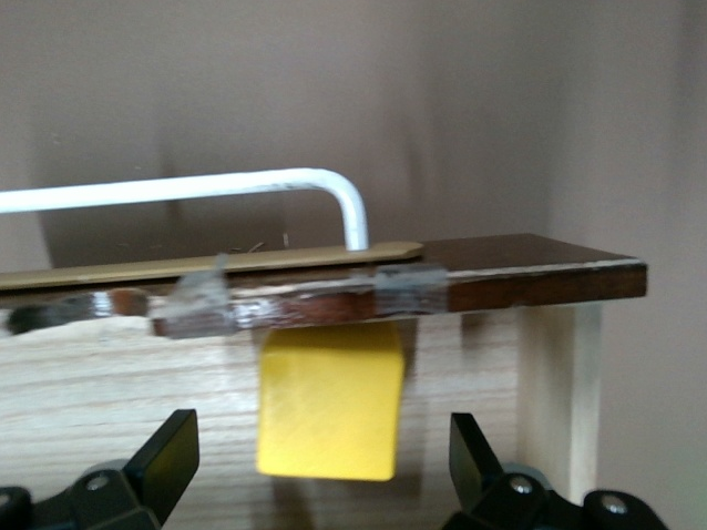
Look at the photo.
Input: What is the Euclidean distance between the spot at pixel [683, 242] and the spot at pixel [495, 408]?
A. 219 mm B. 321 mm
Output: A
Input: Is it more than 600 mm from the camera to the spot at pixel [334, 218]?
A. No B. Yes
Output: A
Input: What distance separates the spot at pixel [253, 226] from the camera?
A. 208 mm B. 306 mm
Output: B
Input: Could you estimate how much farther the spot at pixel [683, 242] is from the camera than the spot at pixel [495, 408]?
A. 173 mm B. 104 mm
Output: B
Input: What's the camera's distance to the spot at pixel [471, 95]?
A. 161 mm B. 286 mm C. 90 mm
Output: B
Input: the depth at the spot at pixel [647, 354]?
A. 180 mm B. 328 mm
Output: B
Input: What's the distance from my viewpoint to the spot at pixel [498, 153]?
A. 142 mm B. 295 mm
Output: B
